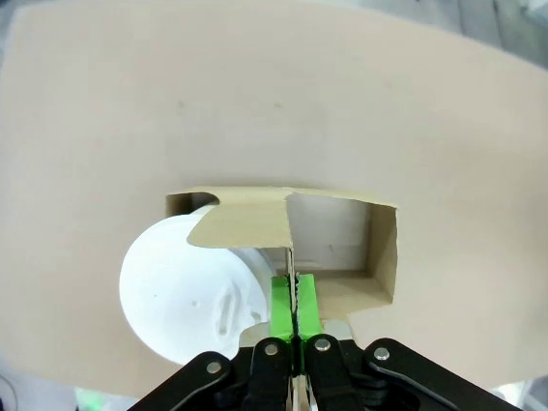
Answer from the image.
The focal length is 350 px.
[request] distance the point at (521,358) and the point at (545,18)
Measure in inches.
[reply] Roughly 75.3 inches in a straight line.
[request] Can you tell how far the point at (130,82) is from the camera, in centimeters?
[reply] The camera is 43.4 centimeters from the point at (130,82).
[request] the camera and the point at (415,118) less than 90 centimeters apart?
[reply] yes
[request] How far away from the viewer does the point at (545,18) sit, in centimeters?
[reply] It's about 133.5 centimeters away.
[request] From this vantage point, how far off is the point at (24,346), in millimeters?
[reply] Maybe 439 millimeters.
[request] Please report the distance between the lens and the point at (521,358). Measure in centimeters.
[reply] About 49.4 centimeters from the camera.
